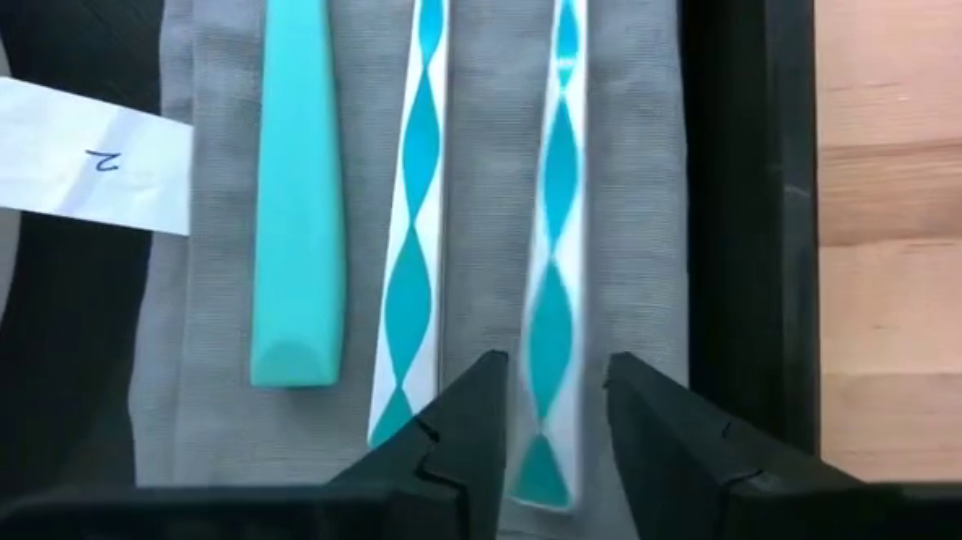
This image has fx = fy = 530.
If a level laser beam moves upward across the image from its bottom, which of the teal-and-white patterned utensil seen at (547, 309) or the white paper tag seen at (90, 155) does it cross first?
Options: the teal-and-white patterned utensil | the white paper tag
the teal-and-white patterned utensil
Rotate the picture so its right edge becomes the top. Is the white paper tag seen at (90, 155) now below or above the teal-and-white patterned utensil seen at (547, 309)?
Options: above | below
below
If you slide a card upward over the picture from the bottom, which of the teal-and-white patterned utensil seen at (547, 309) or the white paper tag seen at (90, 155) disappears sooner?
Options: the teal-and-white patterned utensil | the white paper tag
the teal-and-white patterned utensil
